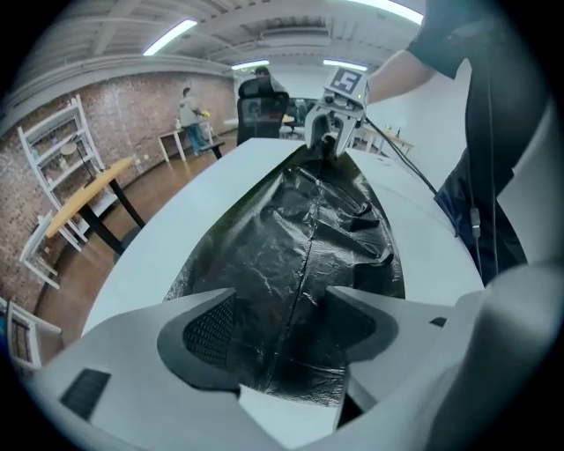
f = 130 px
From the camera's point of view, is the point at 356,188 more than 49 centimetres away? Reply YES or NO.
Answer:
NO
From the camera's point of view, is the point at 367,213 more than 42 centimetres away? Reply YES or NO.
Answer:
NO
From the camera's point of view, is the point at 380,201 more than 14 centimetres away? Reply YES or NO.
Answer:
YES
From the camera's point of view, is the point at 201,255 more than 5 centimetres away? Reply YES or NO.
Answer:
YES
From the camera's point of view, is the point at 284,200 more than 40 centimetres away? Reply YES or NO.
Answer:
NO
From the camera's point of view, is the point at 353,127 more than 50 centimetres away? Reply YES or NO.
Answer:
NO
